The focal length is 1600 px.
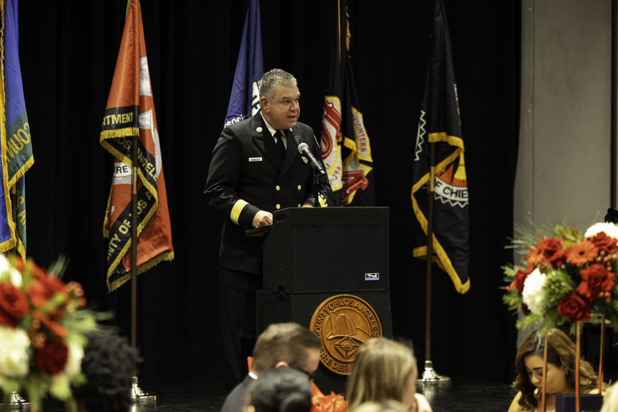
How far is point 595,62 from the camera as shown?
1259cm

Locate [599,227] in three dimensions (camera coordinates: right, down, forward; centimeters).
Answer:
(91, 7, 505)

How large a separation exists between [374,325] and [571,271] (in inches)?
85.8

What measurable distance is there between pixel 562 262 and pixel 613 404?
45.0 inches

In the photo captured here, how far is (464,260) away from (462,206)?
40 centimetres

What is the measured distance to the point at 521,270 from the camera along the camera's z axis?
495cm

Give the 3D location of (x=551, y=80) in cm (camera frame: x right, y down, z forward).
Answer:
(190, -98, 1255)

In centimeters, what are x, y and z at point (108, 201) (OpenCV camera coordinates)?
(-127, -3, 1019)

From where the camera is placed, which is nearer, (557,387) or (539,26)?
(557,387)

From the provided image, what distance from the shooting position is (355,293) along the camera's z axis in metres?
6.75

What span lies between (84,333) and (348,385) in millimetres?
968

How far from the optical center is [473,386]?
11750 millimetres

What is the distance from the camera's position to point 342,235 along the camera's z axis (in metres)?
6.74

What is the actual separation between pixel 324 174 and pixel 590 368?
1.66m

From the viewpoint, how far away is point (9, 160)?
9.34 meters

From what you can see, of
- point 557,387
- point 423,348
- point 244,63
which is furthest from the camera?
point 423,348

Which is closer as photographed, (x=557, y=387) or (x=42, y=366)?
(x=42, y=366)

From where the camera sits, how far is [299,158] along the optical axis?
776cm

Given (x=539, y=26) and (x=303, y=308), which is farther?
(x=539, y=26)

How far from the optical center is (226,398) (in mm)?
4902

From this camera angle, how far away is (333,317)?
21.6ft

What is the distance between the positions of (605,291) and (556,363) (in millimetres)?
1787

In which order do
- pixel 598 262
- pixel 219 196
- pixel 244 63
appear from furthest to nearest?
pixel 244 63 > pixel 219 196 > pixel 598 262
